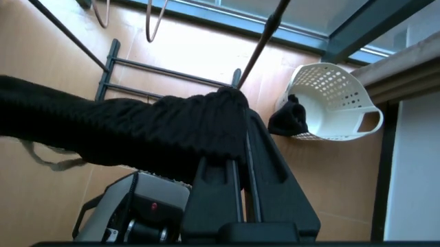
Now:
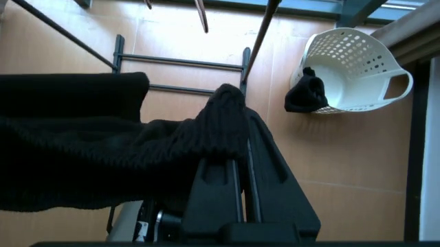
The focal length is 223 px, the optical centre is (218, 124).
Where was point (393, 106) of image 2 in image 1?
[365, 139]
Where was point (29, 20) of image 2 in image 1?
[25, 12]
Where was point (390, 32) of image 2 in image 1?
[366, 73]
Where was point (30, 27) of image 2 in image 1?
[25, 18]
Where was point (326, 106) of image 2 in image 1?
[306, 132]
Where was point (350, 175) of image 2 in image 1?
[322, 202]
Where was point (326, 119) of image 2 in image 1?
[304, 144]
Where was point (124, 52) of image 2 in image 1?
[118, 56]
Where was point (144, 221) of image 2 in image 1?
[114, 229]
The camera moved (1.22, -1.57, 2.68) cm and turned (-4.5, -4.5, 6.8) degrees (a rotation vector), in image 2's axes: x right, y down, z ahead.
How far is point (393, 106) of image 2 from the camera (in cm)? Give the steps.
Match in image 1: (365, 139)
Lens distortion: small
Without the rotation = (365, 139) rotated by (4.5, 4.5, -6.8) degrees = (391, 102)
Disparity in y = 102 - 106 = -4 px, too small to triangulate
Depth by eye ≈ 127.7 cm
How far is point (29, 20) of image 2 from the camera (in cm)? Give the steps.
Match in image 1: (25, 12)
Lens distortion: small
Without the rotation = (25, 12) rotated by (4.5, 4.5, -6.8) degrees = (35, 20)
Disparity in x = 35 - 29 = 6 px, too small to triangulate
Depth by eye ≈ 132.4 cm
